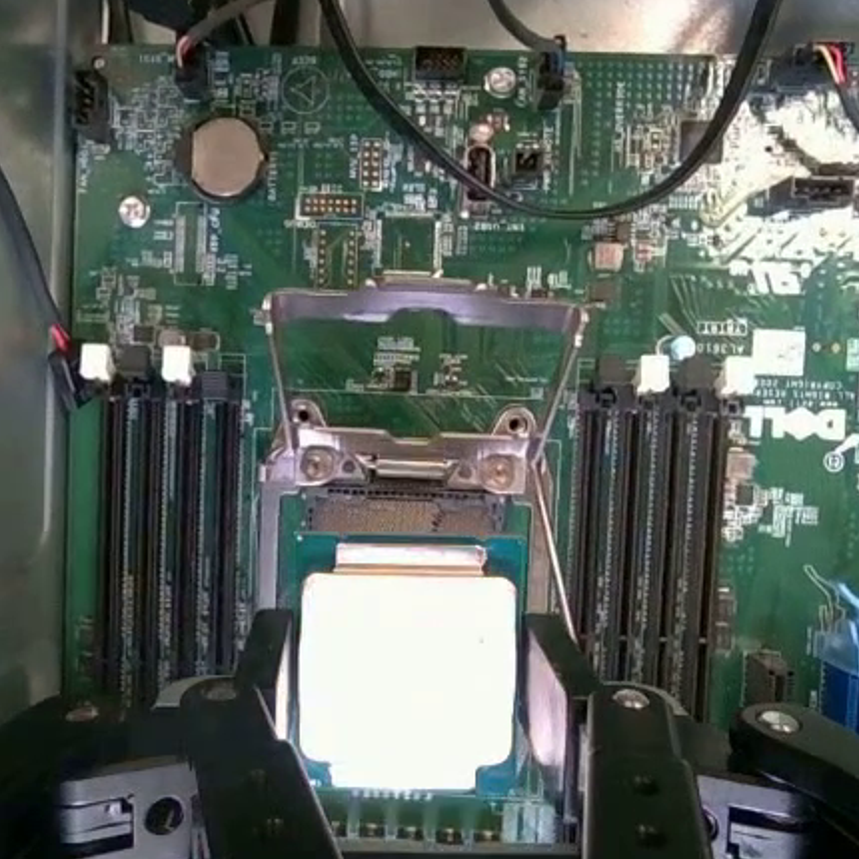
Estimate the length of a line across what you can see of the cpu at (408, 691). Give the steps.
Real size ≈ 4.3 cm
Endpoints: (408, 544), (408, 792)
Size in pixels = 792 - 544 = 248 px
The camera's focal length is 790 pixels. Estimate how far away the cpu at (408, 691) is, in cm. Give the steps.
Distance = focal length · real size / size in pixels = 790 · 4.3 / 248 = 13.7 cm
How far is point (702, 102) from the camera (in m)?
0.20
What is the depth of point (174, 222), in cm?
20.9
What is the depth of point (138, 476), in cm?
21.1
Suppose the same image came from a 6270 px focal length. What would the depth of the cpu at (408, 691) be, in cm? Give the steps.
Distance = focal length · real size / size in pixels = 6270 · 4.3 / 248 = 108.7 cm
